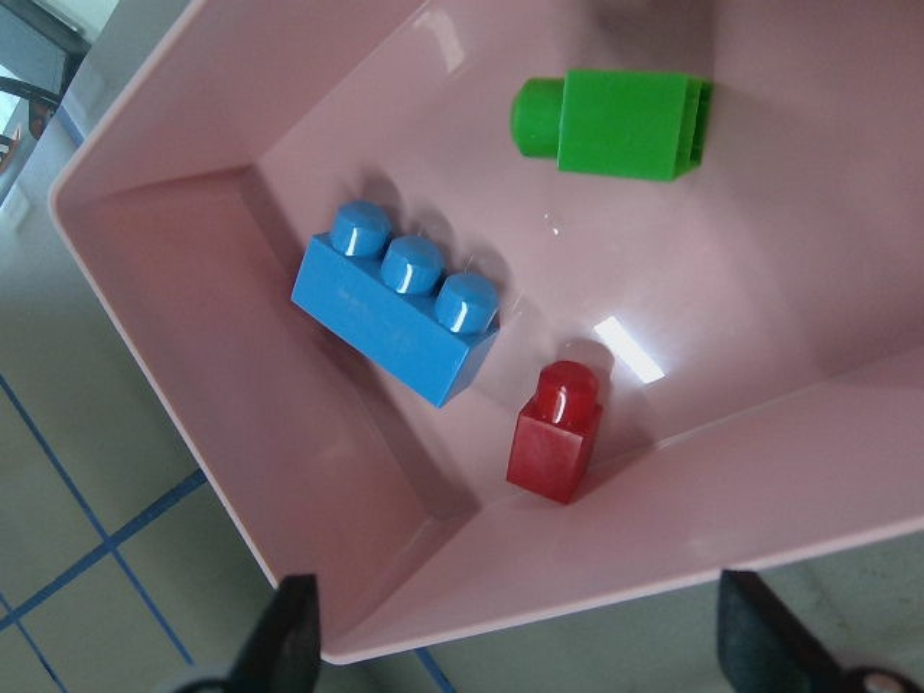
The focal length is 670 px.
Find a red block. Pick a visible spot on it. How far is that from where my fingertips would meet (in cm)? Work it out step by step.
Where the fingertips would meet: at (514, 588), depth ~ 16.0 cm
Red block: at (559, 422), depth ~ 29.3 cm
Ahead = object depth - fingertip depth = 29.3 - 16.0 = 13.3 cm
Right of the fingertips ~ 2.9 cm
Down from the fingertips ~ -2.5 cm
Distance = sqrt(ahead**2 + right**2 + down**2) = sqrt(13.3**2 + 2.9**2 + (-2.5)**2) = 13.8 cm
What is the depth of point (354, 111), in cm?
32.3
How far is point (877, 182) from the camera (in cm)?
23.8
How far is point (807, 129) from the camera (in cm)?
24.2
